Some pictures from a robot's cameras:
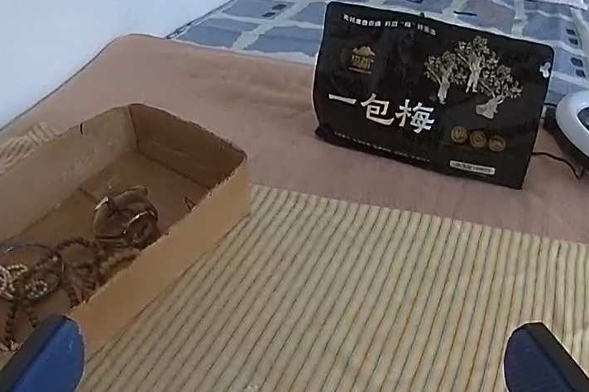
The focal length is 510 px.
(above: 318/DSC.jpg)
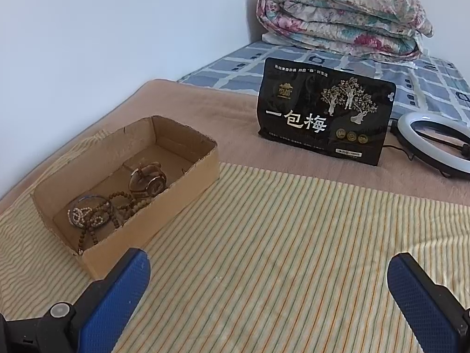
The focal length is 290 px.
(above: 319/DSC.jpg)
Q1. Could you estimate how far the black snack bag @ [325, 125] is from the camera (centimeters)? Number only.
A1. 48.9

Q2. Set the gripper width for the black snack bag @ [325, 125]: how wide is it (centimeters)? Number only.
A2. 15.0

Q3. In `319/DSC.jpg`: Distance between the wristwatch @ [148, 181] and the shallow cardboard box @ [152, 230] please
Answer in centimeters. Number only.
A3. 10.6

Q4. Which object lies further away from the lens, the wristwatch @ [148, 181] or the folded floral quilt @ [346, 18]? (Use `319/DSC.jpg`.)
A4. folded floral quilt

